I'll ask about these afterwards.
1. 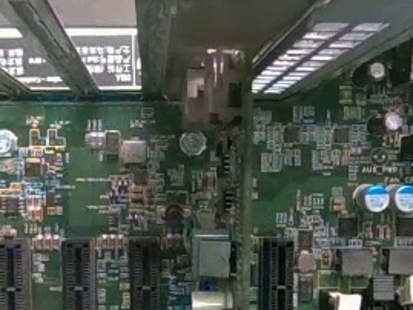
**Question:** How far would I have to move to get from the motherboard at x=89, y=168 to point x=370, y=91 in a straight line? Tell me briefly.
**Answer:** About 3.6 inches, straight-line.

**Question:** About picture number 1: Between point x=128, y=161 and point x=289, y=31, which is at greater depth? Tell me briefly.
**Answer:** Point x=128, y=161 is more distant.

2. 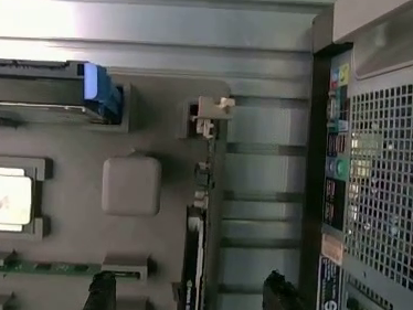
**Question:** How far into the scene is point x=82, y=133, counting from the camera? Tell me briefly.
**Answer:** Looks like 13.6 inches.

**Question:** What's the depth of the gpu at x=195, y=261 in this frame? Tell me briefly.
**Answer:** I'd estimate 11.2 inches.

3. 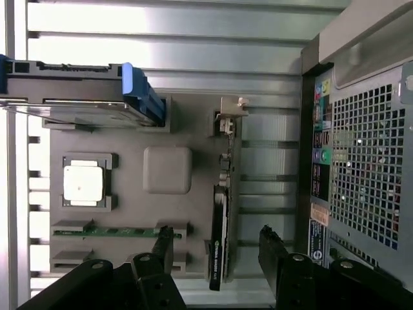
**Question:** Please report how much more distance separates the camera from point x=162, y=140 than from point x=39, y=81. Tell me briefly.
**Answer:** Depth difference is 5.9 inches.

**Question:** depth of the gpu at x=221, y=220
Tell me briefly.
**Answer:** Looks like 8.7 inches.

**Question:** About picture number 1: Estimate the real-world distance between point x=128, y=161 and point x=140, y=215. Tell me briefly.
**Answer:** Somewhere around 0.7 inches.

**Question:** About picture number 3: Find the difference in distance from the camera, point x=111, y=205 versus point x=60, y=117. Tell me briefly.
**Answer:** Roughly 3.0 inches farther from the camera.

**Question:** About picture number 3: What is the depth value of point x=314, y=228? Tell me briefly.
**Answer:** Roughly 11.4 inches from the viewpoint.

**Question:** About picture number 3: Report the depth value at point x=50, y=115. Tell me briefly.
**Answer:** Point x=50, y=115 sits about 7.5 inches away.

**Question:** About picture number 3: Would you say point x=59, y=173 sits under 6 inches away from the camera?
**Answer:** Nope.

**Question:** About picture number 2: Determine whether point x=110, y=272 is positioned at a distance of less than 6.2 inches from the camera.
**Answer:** Nope.

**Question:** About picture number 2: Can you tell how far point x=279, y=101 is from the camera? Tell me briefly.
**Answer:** Depth: 14.6 inches.

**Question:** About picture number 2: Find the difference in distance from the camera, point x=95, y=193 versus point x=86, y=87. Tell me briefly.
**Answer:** About 6.2 inches.

